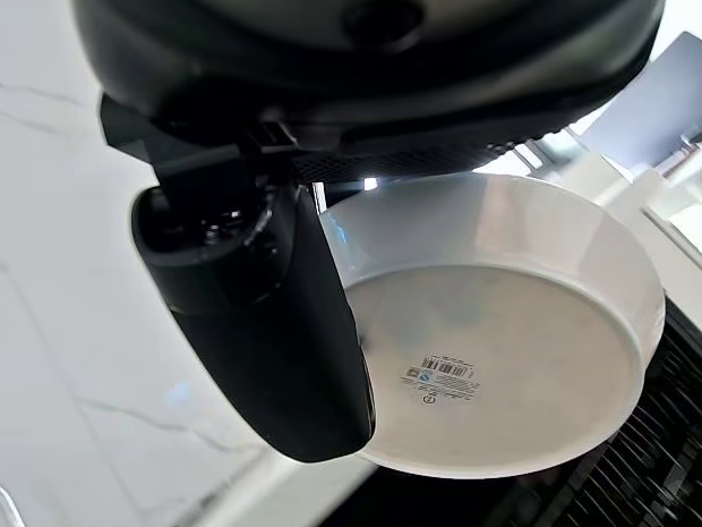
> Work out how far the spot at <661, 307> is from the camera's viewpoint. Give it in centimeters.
Its depth is about 11.4 cm.
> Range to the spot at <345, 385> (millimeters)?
It's roughly 78 mm from the lens.
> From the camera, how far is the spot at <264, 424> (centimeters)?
Roughly 7.8 cm.
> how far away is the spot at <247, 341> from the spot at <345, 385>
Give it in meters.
0.027 m
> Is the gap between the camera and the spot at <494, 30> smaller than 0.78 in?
Nope.
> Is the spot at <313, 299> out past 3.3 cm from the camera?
Yep.
